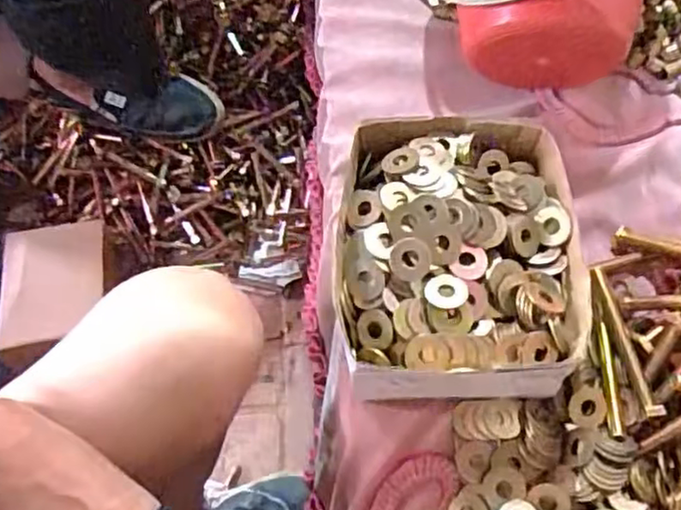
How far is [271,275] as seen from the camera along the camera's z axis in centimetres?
96.3

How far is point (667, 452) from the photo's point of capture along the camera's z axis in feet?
1.306

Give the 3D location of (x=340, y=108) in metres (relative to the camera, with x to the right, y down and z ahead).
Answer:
(0.000, -0.119, 0.538)

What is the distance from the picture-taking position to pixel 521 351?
37.9cm

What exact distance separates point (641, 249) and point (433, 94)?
20.5 cm

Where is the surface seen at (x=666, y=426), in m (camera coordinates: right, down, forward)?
(0.190, 0.100, 0.383)

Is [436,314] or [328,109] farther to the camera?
[328,109]

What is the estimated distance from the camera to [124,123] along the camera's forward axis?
3.088 ft

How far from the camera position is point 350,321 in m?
0.404

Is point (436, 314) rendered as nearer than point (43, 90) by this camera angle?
Yes

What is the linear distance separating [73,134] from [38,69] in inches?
5.12

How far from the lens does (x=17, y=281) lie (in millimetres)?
879

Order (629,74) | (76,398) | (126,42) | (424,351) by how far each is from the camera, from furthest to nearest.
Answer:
(126,42) > (629,74) > (76,398) > (424,351)

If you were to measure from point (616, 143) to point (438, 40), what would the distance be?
167mm

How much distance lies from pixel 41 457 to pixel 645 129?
0.472m

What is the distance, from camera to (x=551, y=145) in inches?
17.22

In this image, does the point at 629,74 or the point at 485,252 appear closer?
the point at 485,252

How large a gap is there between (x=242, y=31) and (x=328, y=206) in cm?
50.0

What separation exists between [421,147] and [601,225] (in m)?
0.149

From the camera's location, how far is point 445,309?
384 millimetres

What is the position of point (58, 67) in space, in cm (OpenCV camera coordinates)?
(-35.4, -23.7, 84.7)

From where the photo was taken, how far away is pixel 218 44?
92.7 cm

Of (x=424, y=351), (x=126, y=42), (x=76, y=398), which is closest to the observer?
(x=424, y=351)
